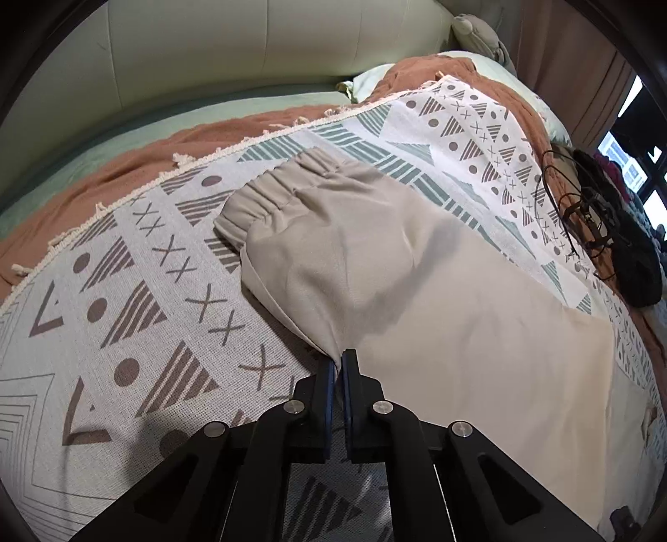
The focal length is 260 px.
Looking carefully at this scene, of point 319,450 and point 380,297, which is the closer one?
point 319,450

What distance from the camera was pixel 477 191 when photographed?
275 mm

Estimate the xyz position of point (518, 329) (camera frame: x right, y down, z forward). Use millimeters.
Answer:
(150, 32, 167)

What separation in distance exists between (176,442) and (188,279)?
0.084m

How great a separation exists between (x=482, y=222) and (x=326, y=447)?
265mm

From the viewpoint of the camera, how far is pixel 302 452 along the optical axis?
0.063m

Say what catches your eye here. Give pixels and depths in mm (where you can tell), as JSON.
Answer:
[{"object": "elastic cuff", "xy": [267, 195], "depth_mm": 147}, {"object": "patterned white blanket", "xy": [124, 313], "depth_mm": 102}, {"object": "padded headboard", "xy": [208, 50]}, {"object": "rust-coloured cover", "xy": [138, 166], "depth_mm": 162}]

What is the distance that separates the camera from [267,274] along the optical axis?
0.415 ft

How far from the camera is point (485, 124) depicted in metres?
0.290

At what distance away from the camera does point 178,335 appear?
0.349 feet

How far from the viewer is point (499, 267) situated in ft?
0.671

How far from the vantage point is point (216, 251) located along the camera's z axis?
0.138m

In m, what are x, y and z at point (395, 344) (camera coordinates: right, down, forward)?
(0.032, 0.028, 0.128)

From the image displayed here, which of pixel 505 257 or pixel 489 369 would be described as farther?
pixel 505 257

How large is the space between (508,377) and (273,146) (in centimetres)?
27.2

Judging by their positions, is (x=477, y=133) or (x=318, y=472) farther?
(x=477, y=133)

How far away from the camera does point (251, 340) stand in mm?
118

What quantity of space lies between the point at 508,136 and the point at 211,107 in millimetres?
473
